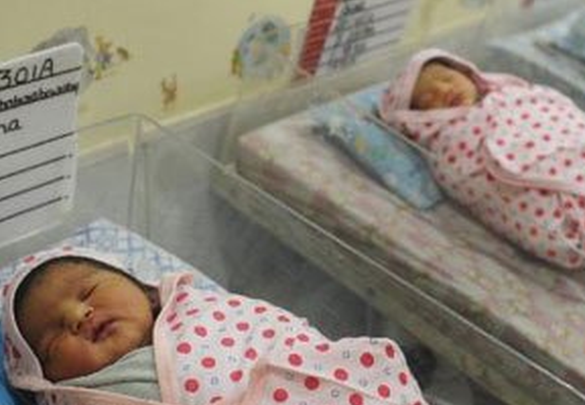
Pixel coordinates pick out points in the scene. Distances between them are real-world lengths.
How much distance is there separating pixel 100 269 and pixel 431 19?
1323 mm

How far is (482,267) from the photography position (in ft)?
5.37

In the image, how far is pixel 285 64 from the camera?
187 centimetres

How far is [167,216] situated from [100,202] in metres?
0.11

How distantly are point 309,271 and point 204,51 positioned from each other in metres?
0.58

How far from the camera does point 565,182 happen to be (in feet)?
5.33

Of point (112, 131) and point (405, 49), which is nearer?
point (112, 131)

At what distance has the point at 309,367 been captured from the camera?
112 cm

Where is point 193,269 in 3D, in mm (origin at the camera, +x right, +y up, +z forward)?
(-146, -100, 1545)

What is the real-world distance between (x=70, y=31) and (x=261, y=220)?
1.37ft

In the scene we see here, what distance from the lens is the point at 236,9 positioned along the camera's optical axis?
1.91 metres

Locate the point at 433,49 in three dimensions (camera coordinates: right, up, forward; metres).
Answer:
(0.26, 0.28, 1.90)

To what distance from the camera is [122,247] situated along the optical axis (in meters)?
1.52

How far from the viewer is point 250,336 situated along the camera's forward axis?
119 centimetres

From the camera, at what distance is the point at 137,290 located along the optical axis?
1.24 m

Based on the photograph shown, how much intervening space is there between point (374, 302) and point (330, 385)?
0.37 metres

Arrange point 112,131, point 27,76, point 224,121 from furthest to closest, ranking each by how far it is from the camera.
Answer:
point 224,121 → point 112,131 → point 27,76

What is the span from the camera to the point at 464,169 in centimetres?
172

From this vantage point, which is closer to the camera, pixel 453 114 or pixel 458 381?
pixel 458 381

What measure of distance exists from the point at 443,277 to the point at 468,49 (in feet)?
2.60

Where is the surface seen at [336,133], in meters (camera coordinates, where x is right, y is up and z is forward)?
(0.08, 0.12, 1.81)

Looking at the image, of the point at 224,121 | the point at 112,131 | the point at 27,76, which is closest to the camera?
the point at 27,76
